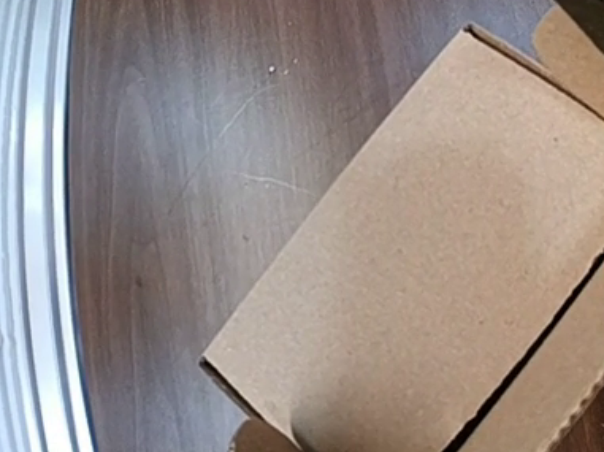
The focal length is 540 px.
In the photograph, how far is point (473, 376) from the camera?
11.6cm

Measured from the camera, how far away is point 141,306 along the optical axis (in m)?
0.270

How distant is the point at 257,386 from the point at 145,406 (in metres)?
0.145

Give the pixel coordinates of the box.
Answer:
(447, 271)

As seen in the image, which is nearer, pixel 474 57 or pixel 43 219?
pixel 474 57

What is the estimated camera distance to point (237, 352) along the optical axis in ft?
0.486

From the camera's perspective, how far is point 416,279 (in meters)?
0.127

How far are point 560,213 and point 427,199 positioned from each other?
0.033m

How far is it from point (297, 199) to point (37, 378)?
7.68 inches

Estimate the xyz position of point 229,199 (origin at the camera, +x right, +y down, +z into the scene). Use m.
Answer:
(-0.035, -0.013, 0.260)

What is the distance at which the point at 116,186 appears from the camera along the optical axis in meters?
0.289

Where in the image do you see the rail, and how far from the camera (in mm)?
[19,271], 310 mm

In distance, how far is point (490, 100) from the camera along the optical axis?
0.125m

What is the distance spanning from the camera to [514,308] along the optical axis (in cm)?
11.4

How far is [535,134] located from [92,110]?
0.879 ft

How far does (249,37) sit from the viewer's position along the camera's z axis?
274 mm

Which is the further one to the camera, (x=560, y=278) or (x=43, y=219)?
(x=43, y=219)

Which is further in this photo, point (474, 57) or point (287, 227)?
point (287, 227)

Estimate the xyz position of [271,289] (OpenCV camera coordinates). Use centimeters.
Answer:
(-0.8, 1.7, 14.6)
